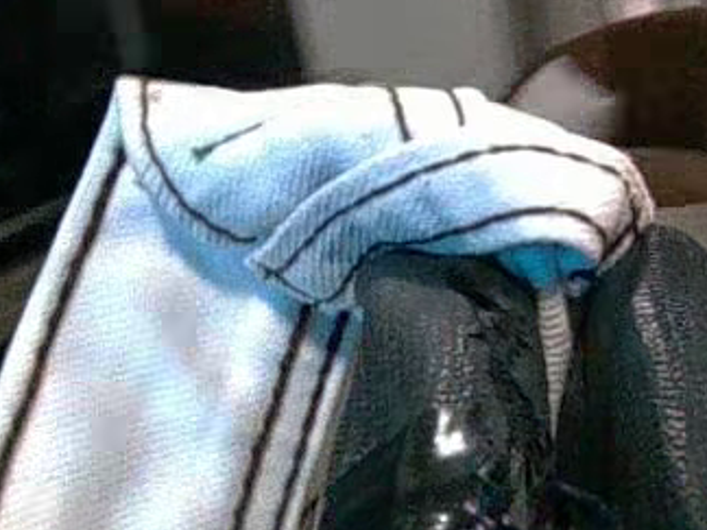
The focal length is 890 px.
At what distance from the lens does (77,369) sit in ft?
0.36

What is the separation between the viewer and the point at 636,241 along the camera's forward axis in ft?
0.27

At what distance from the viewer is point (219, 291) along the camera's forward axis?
0.11 meters

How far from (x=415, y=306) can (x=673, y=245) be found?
0.03 meters

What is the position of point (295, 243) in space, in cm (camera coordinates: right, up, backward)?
(-0.6, 0.2, -9.2)

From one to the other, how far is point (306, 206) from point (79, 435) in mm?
41

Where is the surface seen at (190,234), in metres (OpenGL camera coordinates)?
(-0.019, 0.004, -0.107)

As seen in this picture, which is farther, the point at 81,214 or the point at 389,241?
the point at 81,214

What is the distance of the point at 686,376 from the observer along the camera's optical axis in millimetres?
66

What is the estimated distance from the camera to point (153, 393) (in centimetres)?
11.0

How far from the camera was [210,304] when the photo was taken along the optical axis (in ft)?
0.35

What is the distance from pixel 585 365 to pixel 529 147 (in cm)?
2.2

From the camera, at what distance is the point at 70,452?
10.8 centimetres

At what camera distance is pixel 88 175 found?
0.12 meters

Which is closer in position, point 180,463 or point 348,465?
point 348,465

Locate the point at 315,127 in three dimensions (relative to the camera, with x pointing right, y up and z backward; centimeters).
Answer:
(-0.4, 1.5, -9.6)

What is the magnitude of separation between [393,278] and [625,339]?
0.02 m

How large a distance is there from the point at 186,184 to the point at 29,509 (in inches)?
1.57

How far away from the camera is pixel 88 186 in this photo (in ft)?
0.37

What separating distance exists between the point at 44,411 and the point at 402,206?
53mm
